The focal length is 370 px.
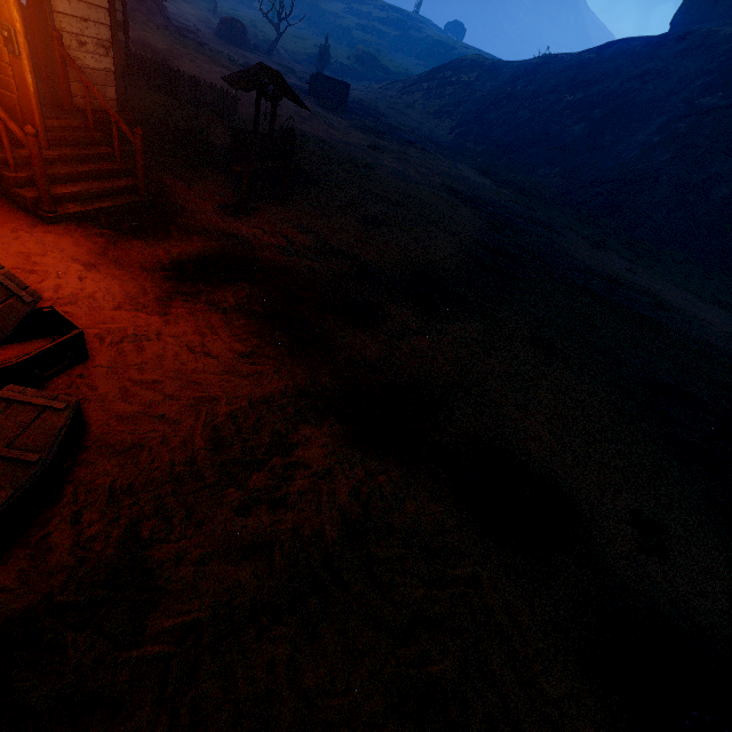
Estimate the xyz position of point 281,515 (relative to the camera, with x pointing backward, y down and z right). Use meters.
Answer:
(-2.81, 1.15, -0.65)

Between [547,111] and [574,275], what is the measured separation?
30.4 m

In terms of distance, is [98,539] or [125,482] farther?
[125,482]

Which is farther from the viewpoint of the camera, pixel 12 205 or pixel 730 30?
pixel 730 30

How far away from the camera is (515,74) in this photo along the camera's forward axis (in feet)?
128

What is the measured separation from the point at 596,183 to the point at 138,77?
2545cm

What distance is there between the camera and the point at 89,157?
594 centimetres

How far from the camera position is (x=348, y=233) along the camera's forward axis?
8406 mm

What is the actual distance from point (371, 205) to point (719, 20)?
174 ft

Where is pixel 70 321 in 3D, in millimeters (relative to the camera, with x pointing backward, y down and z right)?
(-3393, -408, -2741)

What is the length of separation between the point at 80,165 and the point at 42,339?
12.9 ft

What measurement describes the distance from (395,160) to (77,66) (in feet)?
49.6

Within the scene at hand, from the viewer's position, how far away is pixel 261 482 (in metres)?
3.01

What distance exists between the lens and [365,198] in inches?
441

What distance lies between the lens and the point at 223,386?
12.5 feet

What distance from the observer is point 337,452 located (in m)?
3.48

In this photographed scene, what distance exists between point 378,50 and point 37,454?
267ft

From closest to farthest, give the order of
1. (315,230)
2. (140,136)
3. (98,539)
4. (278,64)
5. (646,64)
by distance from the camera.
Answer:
(98,539) → (140,136) → (315,230) → (646,64) → (278,64)

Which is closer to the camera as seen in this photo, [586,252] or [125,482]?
[125,482]

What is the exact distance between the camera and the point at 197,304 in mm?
4750

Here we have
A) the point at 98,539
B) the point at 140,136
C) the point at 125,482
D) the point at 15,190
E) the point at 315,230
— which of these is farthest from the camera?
the point at 315,230

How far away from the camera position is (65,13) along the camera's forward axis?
561 cm

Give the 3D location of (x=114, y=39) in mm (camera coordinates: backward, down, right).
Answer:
(-6355, -5670, -4359)
